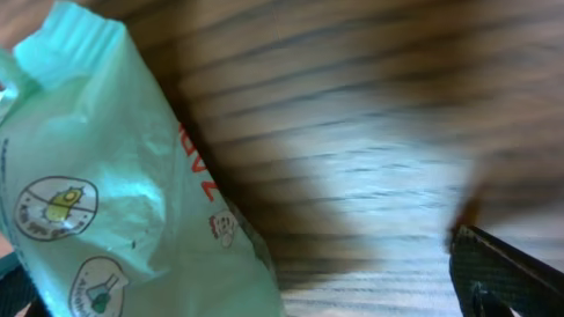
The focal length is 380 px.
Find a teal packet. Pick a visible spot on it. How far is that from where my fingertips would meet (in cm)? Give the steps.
Where the fingertips would meet: pixel (266, 244), depth ≈ 9.5 cm
Teal packet: pixel (94, 189), depth ≈ 7.0 cm
Forward = object depth − fingertip depth = 7.0 − 9.5 = -2.5 cm
Right of the fingertips ≈ -3.2 cm
Down from the fingertips ≈ -1.9 cm
Straight-line distance = √(forward² + right² + down²) = √((-2.5)² + (-3.2)² + (-1.9)²) = 4.5 cm
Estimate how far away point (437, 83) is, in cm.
8.0
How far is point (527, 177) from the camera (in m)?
0.085
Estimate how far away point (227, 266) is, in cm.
9.0
